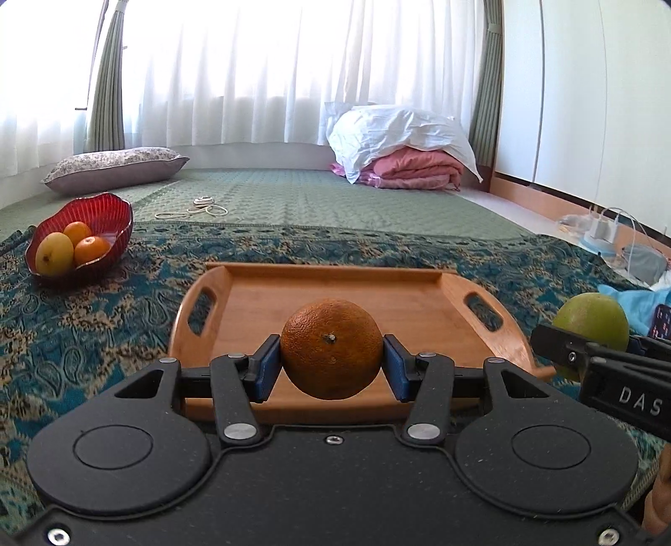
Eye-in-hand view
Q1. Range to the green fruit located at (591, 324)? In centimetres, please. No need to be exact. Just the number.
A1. 13

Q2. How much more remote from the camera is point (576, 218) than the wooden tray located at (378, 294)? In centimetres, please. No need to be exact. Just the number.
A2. 58

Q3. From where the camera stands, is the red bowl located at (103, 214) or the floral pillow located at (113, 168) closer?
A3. red bowl

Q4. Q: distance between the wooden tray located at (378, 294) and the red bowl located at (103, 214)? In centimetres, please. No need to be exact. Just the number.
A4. 52

